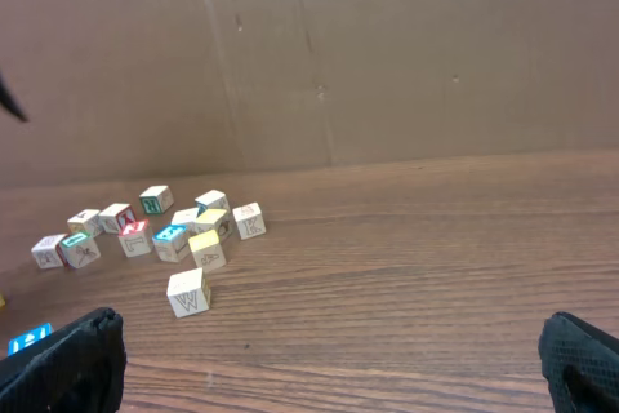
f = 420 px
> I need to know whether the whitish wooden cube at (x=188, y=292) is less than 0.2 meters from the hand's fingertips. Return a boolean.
false
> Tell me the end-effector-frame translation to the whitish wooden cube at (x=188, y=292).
left 0.141 meters, down 0.180 meters, forward 0.230 meters
